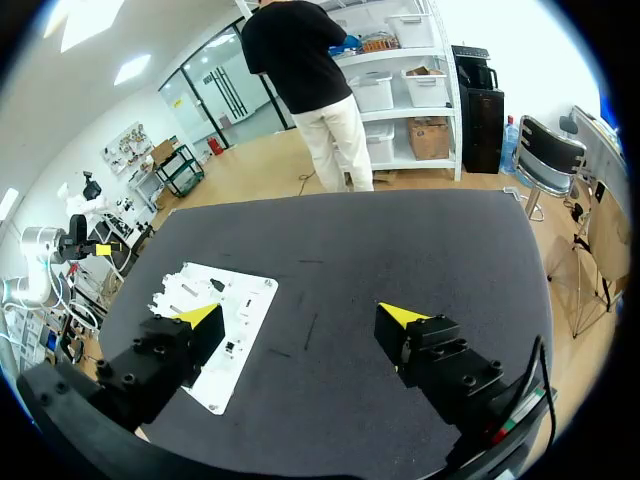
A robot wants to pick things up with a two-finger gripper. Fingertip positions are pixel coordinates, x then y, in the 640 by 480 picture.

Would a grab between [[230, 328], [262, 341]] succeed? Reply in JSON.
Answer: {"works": false, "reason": "misses"}

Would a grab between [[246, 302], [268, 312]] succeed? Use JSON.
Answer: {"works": true}

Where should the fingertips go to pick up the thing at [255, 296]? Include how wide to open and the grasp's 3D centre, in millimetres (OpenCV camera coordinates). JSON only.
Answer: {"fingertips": [[241, 303], [274, 312]], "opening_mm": 71, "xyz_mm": [-83, 120, 321]}

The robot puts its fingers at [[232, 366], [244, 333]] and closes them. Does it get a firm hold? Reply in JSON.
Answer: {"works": true}

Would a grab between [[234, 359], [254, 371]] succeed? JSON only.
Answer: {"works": false, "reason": "slips"}

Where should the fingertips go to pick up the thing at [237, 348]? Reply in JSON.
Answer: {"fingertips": [[233, 362], [243, 337]]}

